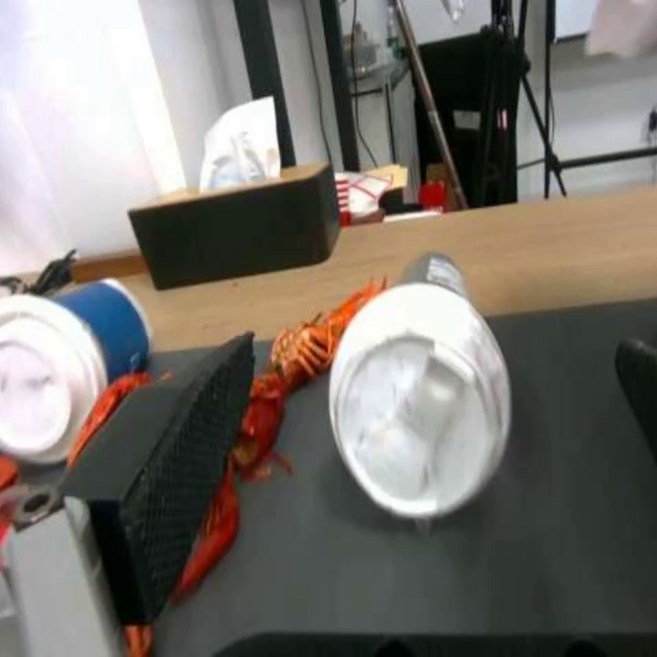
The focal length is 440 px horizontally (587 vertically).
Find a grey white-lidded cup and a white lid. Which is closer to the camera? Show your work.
Grey white-lidded cup: at (419, 401), depth ~ 20.1 cm
White lid: at (40, 370), depth ~ 28.8 cm
Depths: 20.1 < 28.8
Closer: grey white-lidded cup
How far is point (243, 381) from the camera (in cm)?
10.9
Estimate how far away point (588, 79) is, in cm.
226.8
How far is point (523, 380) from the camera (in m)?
0.301
